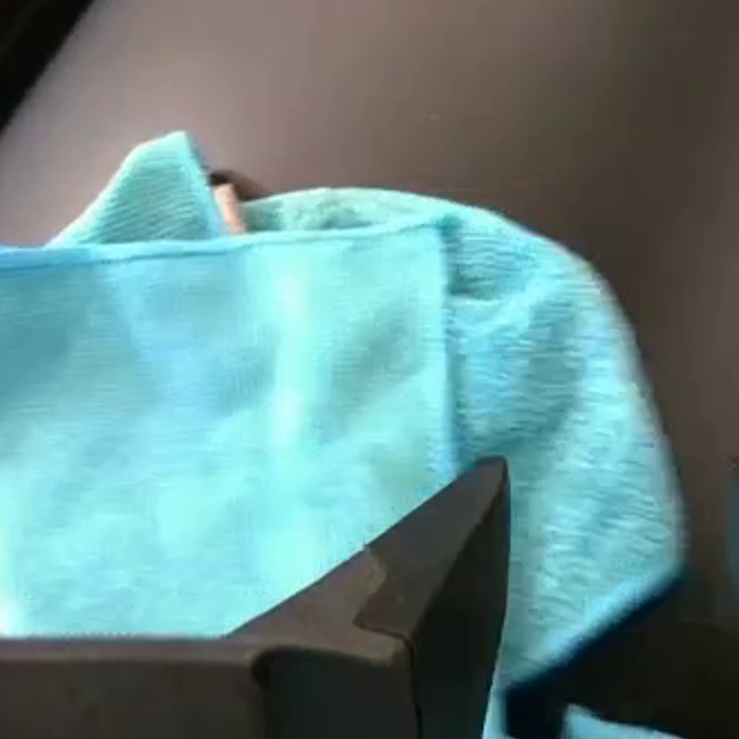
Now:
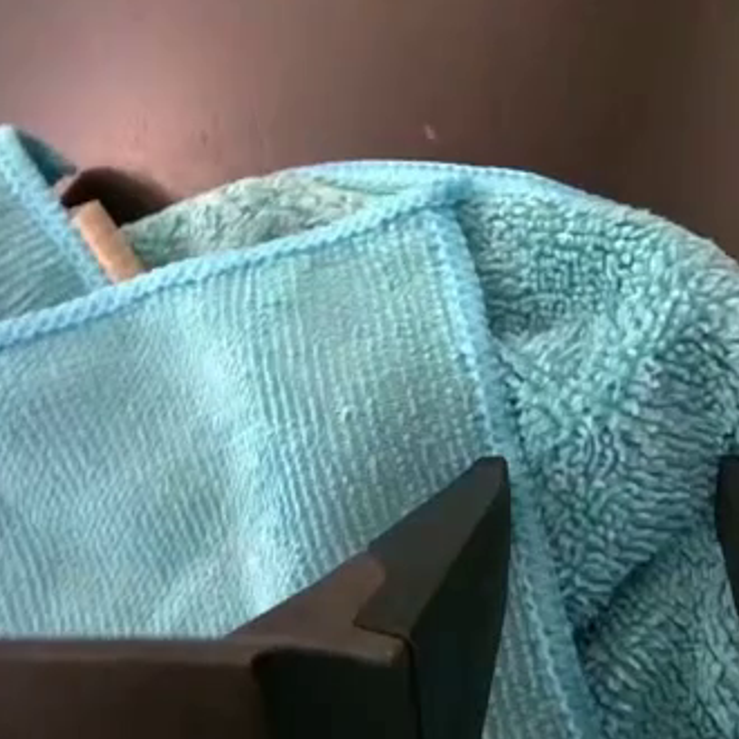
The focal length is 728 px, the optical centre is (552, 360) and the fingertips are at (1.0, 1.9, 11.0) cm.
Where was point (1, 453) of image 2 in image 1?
[142, 318]
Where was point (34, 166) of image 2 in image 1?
[196, 157]
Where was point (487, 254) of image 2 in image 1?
[457, 254]
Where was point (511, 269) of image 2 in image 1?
[469, 264]
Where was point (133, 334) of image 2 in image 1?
[237, 265]
